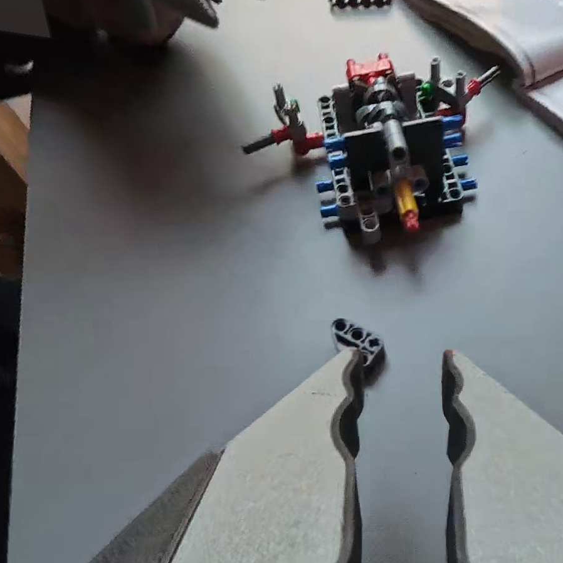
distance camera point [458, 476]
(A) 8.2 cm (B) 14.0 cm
A
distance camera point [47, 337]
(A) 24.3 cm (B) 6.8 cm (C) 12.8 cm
A
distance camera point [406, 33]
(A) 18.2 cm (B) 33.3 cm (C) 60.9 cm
B
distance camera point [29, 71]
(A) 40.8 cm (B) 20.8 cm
A
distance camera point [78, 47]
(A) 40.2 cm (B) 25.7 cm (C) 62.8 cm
A
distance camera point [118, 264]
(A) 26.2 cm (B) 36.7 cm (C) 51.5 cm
A
